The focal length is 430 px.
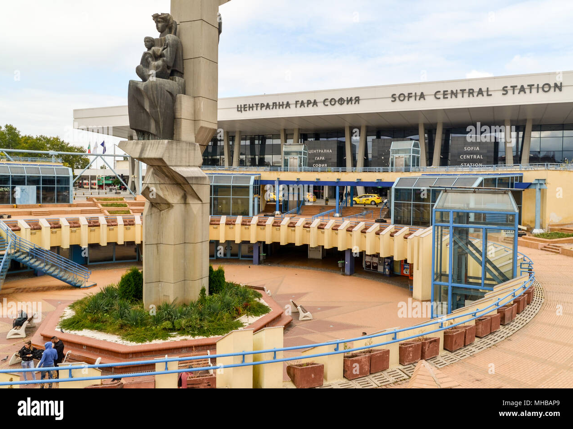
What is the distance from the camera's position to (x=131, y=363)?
26.2ft

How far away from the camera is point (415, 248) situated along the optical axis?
71.2ft

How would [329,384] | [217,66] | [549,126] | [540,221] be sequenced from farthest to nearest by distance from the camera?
[549,126], [540,221], [217,66], [329,384]

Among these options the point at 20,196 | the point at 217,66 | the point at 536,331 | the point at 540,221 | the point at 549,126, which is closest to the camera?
the point at 536,331

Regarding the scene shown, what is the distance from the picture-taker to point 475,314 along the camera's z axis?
36.5ft

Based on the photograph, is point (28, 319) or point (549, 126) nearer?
point (28, 319)

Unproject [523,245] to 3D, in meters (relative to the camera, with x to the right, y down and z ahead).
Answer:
(16.26, 2.14, 29.45)

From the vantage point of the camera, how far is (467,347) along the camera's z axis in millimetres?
10328

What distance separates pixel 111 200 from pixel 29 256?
702 inches

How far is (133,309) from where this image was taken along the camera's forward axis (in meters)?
15.9

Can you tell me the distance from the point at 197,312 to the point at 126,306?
9.18 ft

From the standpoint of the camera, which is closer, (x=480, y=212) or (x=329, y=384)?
(x=329, y=384)

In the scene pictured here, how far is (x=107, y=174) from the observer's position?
3132 inches

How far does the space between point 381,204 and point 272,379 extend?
135ft

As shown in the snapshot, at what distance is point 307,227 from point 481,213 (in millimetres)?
14882

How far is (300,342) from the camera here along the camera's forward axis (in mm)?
16029

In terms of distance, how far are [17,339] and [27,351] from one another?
5.13 m

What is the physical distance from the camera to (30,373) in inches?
472

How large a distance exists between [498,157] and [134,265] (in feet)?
128

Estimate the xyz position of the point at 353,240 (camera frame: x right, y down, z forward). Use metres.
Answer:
(4.32, 1.70, 27.87)

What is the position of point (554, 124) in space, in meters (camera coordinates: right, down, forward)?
(28.90, -9.74, 46.22)

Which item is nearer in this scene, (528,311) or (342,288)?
(528,311)
